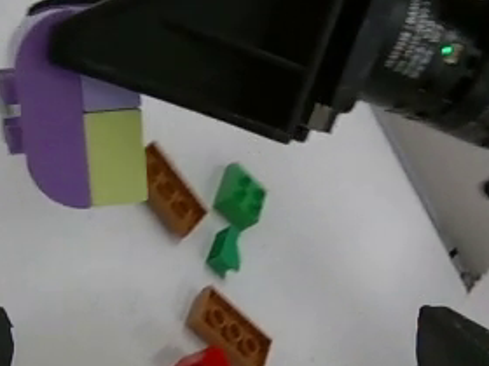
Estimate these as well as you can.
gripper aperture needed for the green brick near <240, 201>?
3.9 cm
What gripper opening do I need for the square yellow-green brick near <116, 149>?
1.8 cm
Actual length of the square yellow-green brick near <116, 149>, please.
3.0 cm
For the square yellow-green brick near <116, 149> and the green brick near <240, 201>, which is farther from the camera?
the green brick
